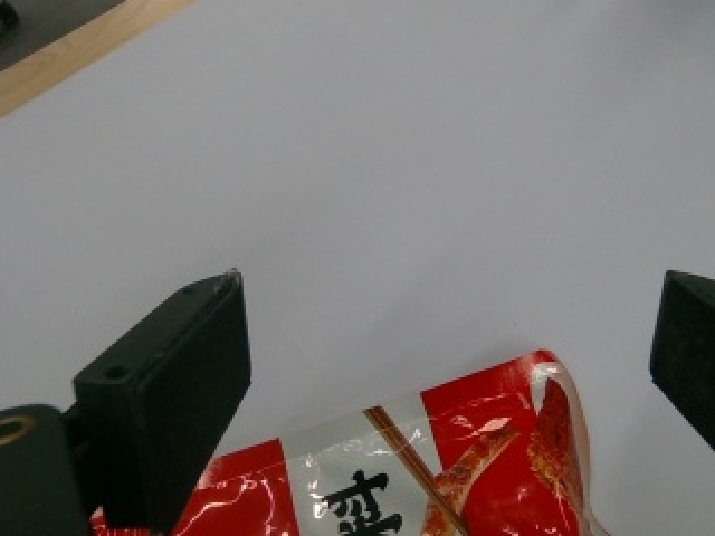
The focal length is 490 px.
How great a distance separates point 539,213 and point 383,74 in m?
0.140

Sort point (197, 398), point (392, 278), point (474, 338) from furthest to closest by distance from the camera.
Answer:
point (392, 278)
point (474, 338)
point (197, 398)

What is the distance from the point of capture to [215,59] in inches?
13.25

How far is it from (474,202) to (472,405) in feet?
0.364

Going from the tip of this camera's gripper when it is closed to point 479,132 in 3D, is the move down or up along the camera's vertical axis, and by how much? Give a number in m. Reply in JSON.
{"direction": "up", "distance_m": 0.085}

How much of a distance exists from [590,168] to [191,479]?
243mm

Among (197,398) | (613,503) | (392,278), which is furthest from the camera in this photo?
(392,278)

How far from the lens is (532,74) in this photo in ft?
0.954

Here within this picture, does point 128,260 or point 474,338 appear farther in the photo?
point 128,260

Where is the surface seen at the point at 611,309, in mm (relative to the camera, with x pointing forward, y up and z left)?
(208, -19, -114)

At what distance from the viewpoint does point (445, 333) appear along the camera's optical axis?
0.214 m

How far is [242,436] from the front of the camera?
0.670ft

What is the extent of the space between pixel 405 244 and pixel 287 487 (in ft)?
0.397

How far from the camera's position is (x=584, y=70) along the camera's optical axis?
0.943 feet

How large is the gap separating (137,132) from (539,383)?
0.895ft

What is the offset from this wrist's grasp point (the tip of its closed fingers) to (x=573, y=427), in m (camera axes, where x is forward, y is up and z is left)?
(0.060, -0.051, -0.060)

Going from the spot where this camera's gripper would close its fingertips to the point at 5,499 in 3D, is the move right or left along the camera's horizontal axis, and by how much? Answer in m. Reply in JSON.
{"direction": "left", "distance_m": 0.056}

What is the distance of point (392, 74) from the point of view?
1.007ft

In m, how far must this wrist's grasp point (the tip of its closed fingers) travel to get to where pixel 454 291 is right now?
0.115

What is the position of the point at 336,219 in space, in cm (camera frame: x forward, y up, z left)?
(25.5, 2.5, 1.0)

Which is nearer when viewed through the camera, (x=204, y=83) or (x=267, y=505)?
(x=267, y=505)

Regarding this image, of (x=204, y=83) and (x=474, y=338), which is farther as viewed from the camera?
(x=204, y=83)

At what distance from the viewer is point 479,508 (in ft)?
0.524

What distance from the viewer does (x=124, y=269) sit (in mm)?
257

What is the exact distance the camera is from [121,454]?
0.218ft

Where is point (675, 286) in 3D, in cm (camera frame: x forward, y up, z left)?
(8.3, -0.3, -5.8)

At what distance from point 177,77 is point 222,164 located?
0.092 metres
